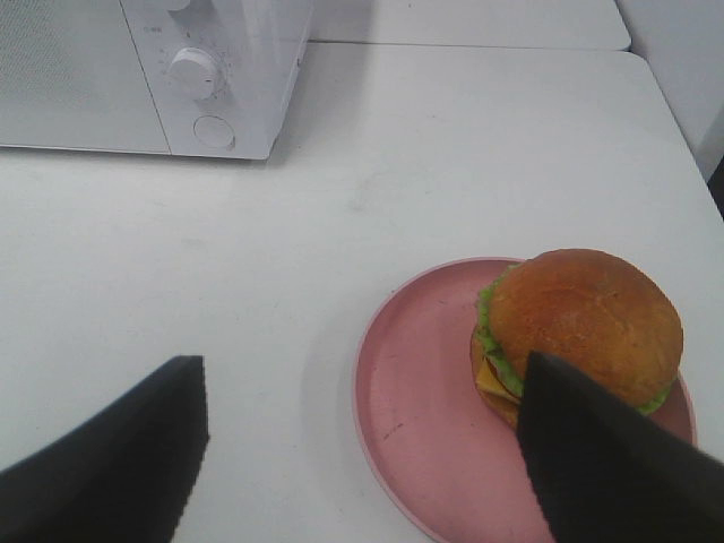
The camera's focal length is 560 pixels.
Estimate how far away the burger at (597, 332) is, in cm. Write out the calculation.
True size ≈ 12.0 cm
Edges: (471, 345), (681, 324)
Apparent size = √((681 − 471)² + (345 − 324)²) = 211 px
Distance from the camera = focal length × true size / apparent size = 560 × 12.0 / 211 = 31.8 cm
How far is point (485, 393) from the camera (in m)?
0.36
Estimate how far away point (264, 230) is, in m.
0.49
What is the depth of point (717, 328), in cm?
42.5
